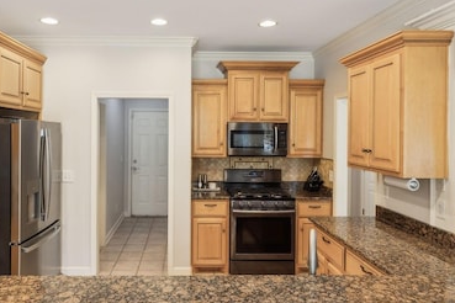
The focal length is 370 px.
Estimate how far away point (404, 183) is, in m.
2.653
